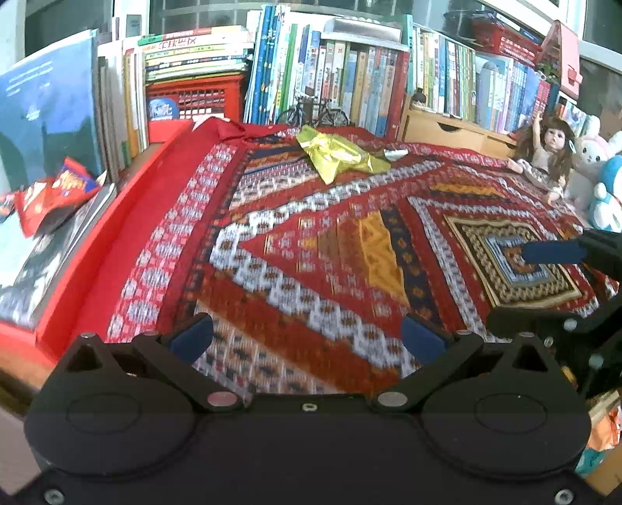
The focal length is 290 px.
how far is it the point at column 389, row 139 to the point at column 262, row 213
Use cm. Reply in plain English.
Answer:
~43.9 centimeters
What distance separates the point at column 102, row 440 from the point at column 247, row 232, in cm? Reply in plain English.
Answer:
29.5 centimeters
What depth would a depth sensor at the camera report for the point at column 321, row 432, in cm? Reply in plain English.
Answer:
Its depth is about 4.9 centimeters.
Tell which is farther away: the point at column 245, row 211 or the point at column 389, row 139. Reply in plain English.
Answer:
It's the point at column 389, row 139.
depth from camera for the point at column 262, row 213
Use cm. Reply in plain English.
Answer:
34.9 centimeters or so.
I'd like to know the distance between the point at column 408, row 206 and the point at column 321, row 432. Use cm. Reply in plain English.
Answer:
Best guess: 39.9 centimeters.
